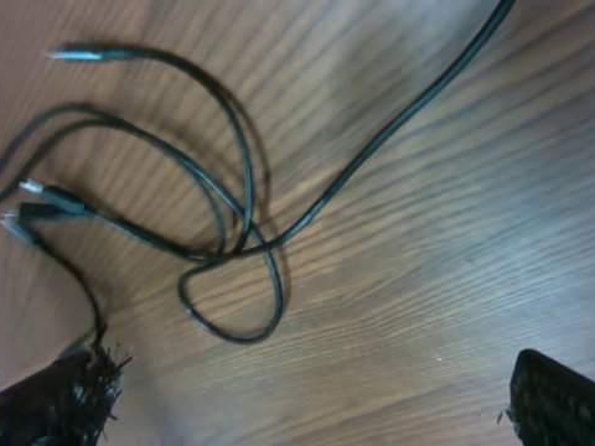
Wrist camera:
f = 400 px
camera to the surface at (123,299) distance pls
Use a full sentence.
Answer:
Seen from the camera, the surface at (123,299) lies at a depth of 35.6cm.
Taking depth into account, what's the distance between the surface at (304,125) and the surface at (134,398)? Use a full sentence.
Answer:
The actual distance between the surface at (304,125) and the surface at (134,398) is close to 39.8cm.
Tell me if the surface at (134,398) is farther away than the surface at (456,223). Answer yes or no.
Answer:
Yes.
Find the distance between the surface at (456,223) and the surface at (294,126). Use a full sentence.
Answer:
Measured point to point, the surface at (456,223) and the surface at (294,126) are 9.6cm apart.
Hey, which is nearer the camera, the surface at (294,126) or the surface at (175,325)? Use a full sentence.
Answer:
Looking at the surface at (294,126) and the surface at (175,325), the camera sits closer to the surface at (294,126).
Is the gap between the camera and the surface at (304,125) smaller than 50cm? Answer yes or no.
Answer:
Yes.
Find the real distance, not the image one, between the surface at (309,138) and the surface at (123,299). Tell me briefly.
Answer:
Straight-line distance, the surface at (309,138) to the surface at (123,299): 24.3cm.
